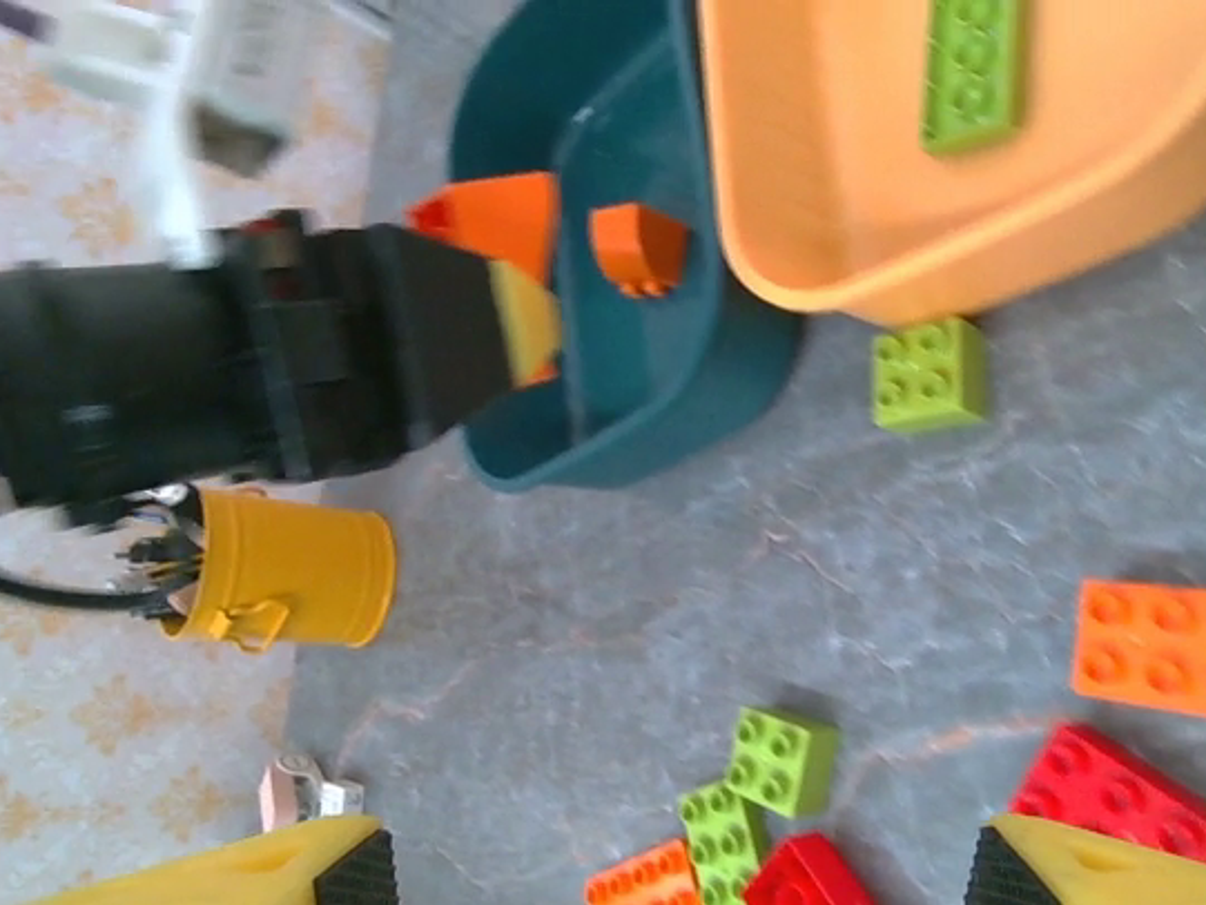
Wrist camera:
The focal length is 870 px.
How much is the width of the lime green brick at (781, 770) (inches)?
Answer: 1.4 inches
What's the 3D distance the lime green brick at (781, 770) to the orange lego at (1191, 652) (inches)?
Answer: 5.5 inches
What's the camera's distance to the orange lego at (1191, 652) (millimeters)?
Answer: 222 millimeters
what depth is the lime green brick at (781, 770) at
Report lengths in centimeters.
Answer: 30.7 centimeters
